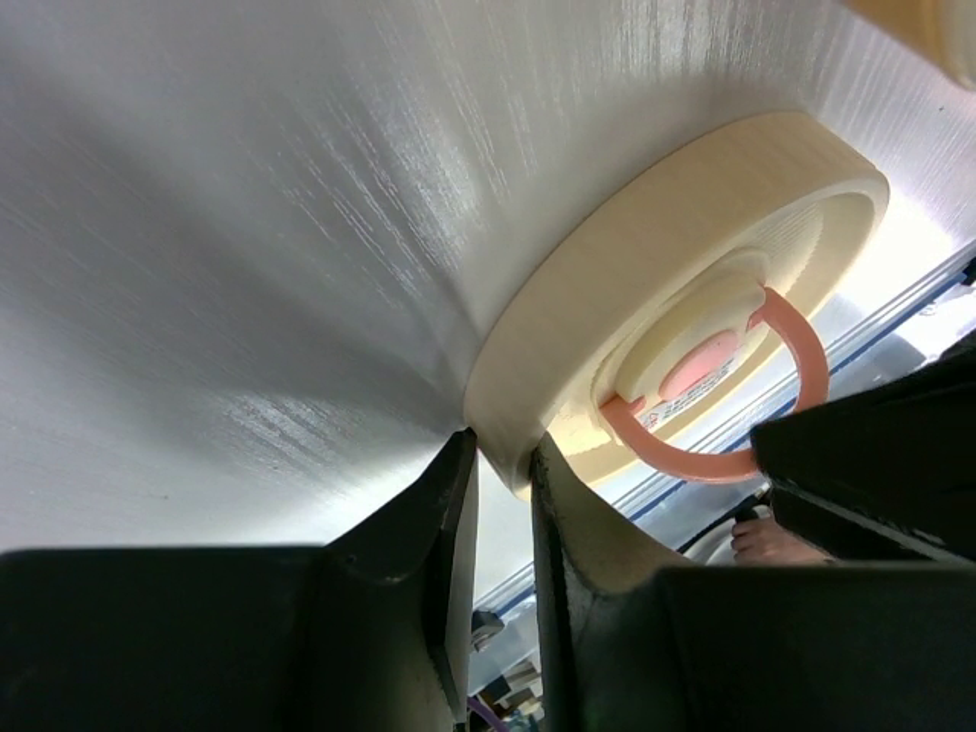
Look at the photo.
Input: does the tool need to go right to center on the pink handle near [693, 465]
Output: yes
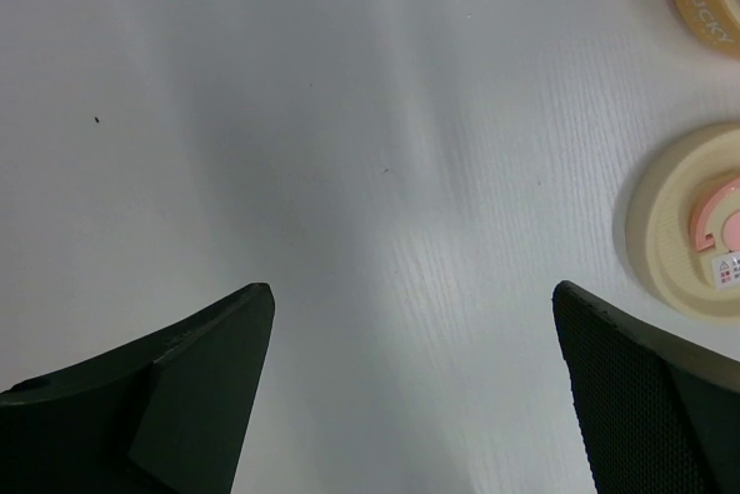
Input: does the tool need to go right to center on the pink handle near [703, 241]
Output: yes
